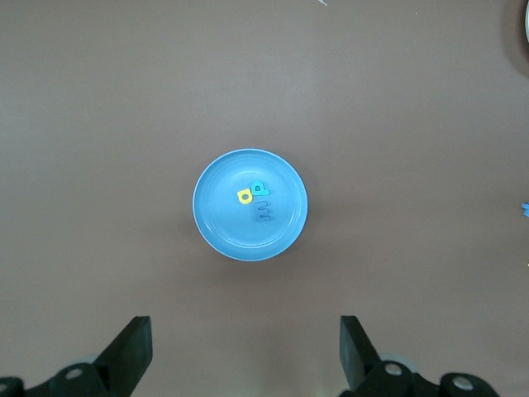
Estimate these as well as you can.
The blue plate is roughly 19.5 cm across.
